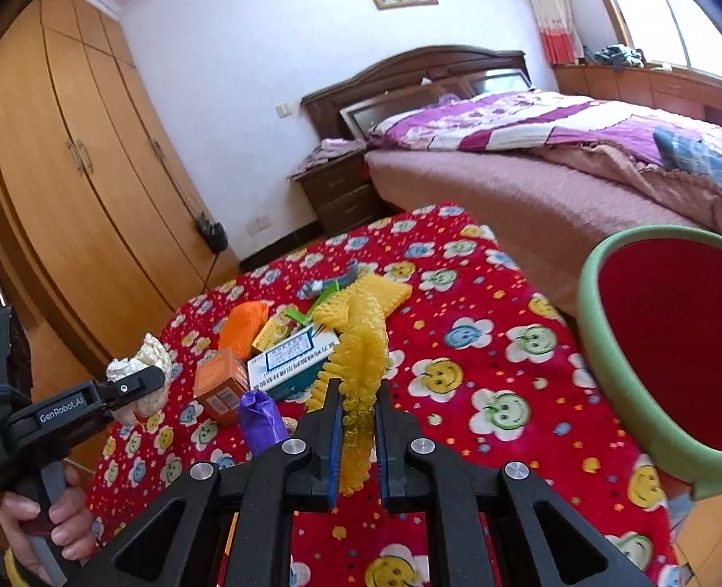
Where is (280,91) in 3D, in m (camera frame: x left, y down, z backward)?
(0.543, -1.375, -1.662)

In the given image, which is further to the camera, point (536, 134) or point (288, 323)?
point (536, 134)

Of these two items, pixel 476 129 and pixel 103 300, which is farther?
pixel 476 129

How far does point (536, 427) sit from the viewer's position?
0.465 ft

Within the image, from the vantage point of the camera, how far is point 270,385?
235mm

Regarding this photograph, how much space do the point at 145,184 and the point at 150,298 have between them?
0.615 meters

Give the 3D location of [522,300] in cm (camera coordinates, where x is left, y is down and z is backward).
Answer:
(-13.2, 0.5, -22.1)

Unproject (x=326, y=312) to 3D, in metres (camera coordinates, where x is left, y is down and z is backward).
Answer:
(0.031, 0.016, -0.267)

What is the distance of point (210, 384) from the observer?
226mm

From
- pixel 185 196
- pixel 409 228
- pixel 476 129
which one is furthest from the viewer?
pixel 185 196

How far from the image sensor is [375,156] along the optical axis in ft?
5.298

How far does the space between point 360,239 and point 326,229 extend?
1462 mm

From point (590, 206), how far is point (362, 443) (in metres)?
0.667

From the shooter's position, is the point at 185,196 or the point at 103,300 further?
the point at 185,196

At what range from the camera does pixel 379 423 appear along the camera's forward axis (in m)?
0.084

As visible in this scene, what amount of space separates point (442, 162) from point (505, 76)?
6.176 ft

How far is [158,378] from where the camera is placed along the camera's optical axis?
182 millimetres

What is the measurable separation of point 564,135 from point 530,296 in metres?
0.758

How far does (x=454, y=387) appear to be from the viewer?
0.190 m

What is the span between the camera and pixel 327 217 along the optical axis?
181.9 cm

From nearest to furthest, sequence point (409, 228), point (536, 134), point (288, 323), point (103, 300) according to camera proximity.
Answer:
1. point (288, 323)
2. point (409, 228)
3. point (103, 300)
4. point (536, 134)

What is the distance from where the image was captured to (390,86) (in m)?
1.801

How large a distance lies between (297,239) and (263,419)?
6.770 feet
